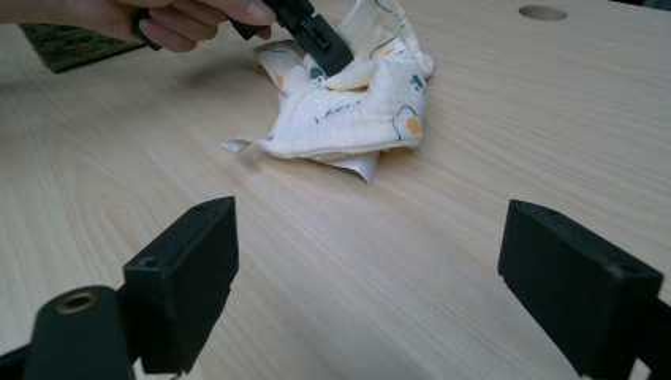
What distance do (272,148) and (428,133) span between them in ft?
0.341

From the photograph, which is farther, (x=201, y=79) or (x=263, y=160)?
(x=201, y=79)

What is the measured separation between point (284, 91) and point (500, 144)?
0.154 meters

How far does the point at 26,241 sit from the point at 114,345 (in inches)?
7.41

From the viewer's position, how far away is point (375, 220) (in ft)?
0.599

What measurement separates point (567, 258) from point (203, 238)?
7.9 centimetres

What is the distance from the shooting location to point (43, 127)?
25.8cm

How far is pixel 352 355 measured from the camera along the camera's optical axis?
0.444 ft

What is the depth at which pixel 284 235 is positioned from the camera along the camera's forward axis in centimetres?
17.8

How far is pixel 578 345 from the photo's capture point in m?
0.070

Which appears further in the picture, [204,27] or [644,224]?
[204,27]

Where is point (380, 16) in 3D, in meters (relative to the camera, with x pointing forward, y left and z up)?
(0.249, -0.033, 0.126)

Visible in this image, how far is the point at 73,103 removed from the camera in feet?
0.916

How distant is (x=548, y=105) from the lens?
252 mm

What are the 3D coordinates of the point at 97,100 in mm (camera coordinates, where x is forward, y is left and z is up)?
(281, 196, 73)

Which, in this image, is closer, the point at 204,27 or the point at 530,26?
the point at 204,27

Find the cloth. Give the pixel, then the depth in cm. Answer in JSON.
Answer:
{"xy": [356, 111], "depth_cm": 19.7}

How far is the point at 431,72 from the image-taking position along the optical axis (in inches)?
11.19
